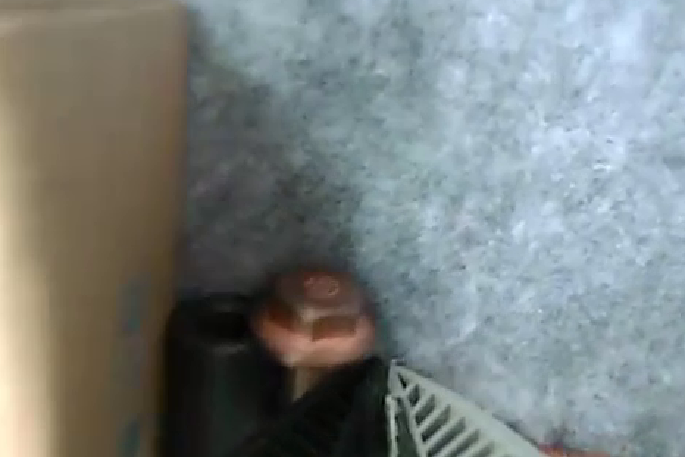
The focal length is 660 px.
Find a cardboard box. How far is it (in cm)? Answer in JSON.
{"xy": [71, 58], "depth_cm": 5.9}
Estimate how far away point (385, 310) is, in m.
0.118
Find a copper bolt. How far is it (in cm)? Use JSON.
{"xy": [315, 322], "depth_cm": 10.5}
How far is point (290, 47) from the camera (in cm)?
9.7
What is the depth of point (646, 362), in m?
0.125
